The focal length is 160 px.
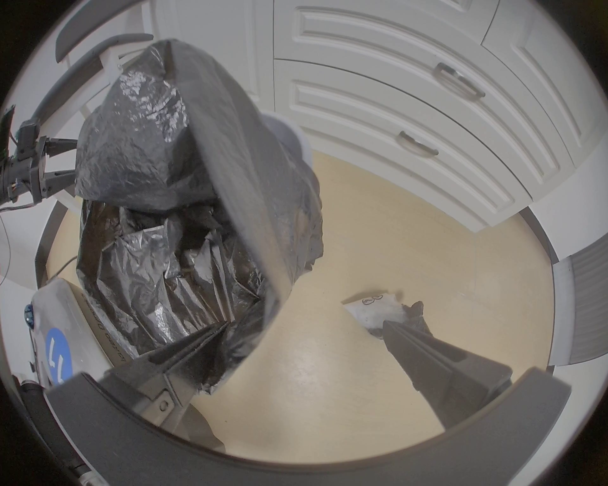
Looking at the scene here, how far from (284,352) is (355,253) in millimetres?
267

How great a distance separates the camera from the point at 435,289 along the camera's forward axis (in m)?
0.36

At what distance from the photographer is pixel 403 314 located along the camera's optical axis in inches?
10.06

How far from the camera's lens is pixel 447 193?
1.255ft

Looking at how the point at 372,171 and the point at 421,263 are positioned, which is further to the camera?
the point at 372,171

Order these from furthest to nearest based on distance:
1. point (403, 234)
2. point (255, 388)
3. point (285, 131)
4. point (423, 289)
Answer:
point (403, 234)
point (423, 289)
point (255, 388)
point (285, 131)

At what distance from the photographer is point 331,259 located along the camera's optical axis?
0.37 m

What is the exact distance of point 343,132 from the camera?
385 mm

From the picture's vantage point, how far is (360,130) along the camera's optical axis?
0.36 metres

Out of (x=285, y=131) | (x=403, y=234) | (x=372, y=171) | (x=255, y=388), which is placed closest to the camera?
(x=285, y=131)

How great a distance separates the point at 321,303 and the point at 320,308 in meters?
0.01

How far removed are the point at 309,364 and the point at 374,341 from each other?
14.7cm

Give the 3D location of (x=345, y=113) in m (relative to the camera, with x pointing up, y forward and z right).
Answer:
(0.323, 0.335, 0.103)

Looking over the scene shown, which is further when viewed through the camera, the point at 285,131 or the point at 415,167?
the point at 415,167

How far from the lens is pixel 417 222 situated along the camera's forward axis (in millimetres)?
425

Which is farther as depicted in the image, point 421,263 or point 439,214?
point 439,214

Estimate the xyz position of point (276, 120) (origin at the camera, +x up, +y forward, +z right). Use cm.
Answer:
(15.9, 18.0, -3.5)

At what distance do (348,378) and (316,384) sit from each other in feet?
0.23

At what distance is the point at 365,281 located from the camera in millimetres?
357

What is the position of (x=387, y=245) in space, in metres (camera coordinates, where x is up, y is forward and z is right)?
(-0.005, 0.393, 0.216)

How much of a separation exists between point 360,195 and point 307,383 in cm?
48.0

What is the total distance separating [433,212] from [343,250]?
0.36 meters

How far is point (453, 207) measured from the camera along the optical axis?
0.41 meters
